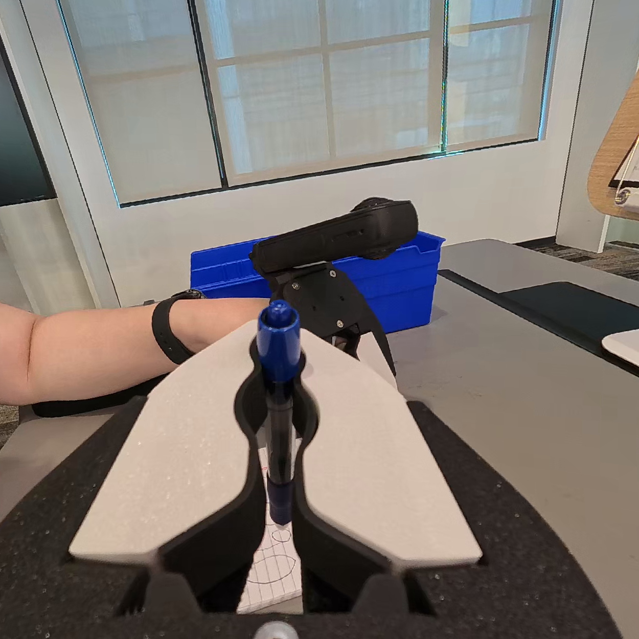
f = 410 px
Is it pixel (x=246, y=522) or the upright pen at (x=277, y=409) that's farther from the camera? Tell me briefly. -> The upright pen at (x=277, y=409) is the more distant one.
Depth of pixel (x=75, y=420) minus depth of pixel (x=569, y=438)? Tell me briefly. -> The gap is 0.078 m.
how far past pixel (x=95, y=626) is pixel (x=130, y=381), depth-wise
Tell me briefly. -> That's about 0.345 m.
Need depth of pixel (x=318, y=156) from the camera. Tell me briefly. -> I'd estimate 2.970 m.
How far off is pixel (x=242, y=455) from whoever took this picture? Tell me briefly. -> Its depth is about 0.075 m.
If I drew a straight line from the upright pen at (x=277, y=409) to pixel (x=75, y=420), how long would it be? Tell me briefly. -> 0.373 m or so.
